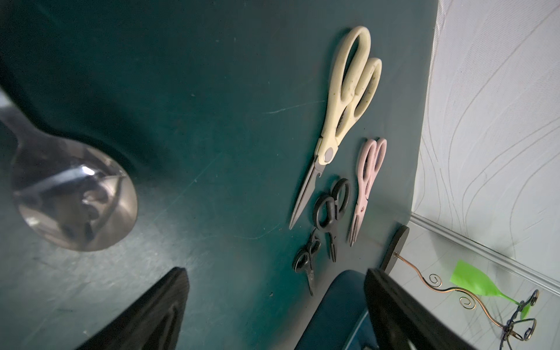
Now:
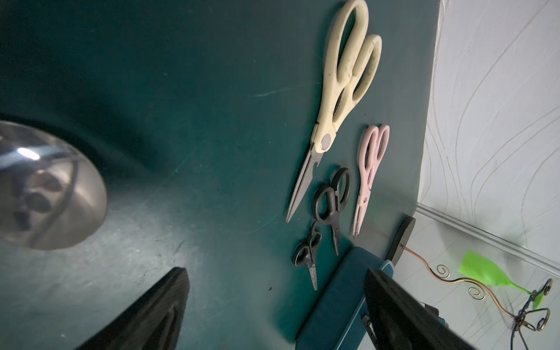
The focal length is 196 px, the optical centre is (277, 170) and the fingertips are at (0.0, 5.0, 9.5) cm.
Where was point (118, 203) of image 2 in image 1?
[143, 209]
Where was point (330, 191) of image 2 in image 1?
[331, 200]
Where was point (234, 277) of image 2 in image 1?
[239, 281]
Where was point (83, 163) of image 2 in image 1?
[125, 179]
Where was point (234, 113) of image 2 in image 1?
[248, 128]
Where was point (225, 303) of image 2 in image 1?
[229, 307]
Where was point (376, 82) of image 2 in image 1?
[376, 100]
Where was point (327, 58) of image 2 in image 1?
[332, 79]
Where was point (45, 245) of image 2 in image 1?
[89, 249]
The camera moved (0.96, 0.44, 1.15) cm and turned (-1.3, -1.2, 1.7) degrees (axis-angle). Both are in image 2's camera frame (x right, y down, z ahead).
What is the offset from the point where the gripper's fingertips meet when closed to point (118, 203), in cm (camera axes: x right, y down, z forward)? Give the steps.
Same point in image 1: (143, 209)
Lens distortion: small
Without the rotation = (143, 209) rotated by (1.3, 1.2, -1.7) degrees = (151, 208)
Parallax in x = 151 − 118 = 33 px
Pixels from centre = 151 − 277 = -126 px
Depth = (focal length × move right − pixels from centre × move ahead) / parallax = (196 × 0.96 − (-126) × 1.15) / 33 = (188.16 − (-144.9)) / 33 = 333.06 / 33 = 10.1 cm
Right of the camera = (x − centre x) × depth / focal length = (118 − 277) × 10.1 / 196 = -8.2 cm
Down from the camera = (y − centre y) × depth / focal length = (203 − 170) × 10.1 / 196 = 1.7 cm
From the fingertips = (right, down, depth) − fingertips = (-8.2, 1.7, 10.1) − (0.0, 5.0, 9.5) = (-8.2, -3.3, 0.6) cm
Between the fingers? no
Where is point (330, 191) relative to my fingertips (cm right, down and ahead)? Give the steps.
Same point in image 1: (331, 200)
Lens distortion: small
Without the rotation = (331, 200) rotated by (1.3, 1.2, -1.7) degrees = (336, 194)
Parallax in x = 336 − 330 = 6 px, too small to triangulate
Estimated depth ≈ 23.6 cm
Right of the camera ≈ 6.4 cm
Down from the camera ≈ 2.3 cm
From the fingertips = (right, down, depth) − fingertips = (6.4, 2.3, 23.6) − (0.0, 5.0, 9.5) = (6.4, -2.7, 14.1) cm
Between the fingers? no
